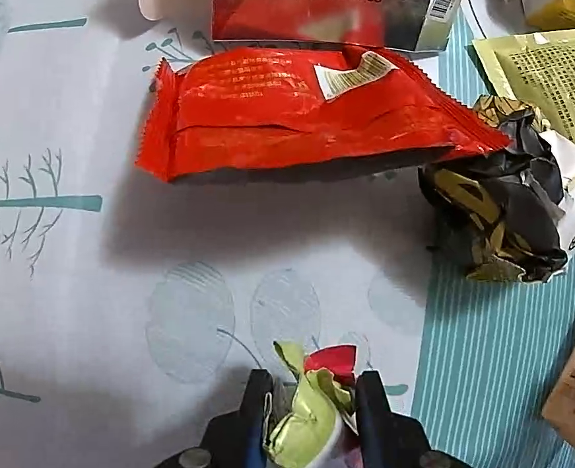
> If you stretched a string from point (346, 224) straight to point (29, 106), how long would it be? (in cm) Digits only.
13.6
> What's the distance from my viewpoint to point (416, 371)? (in cm) Digits only.
14.6
> What depth does the camera see point (567, 162) at? (in cm) Digits only.
12.4
> What's the depth to point (486, 354)? (in cm) Digits only.
15.2
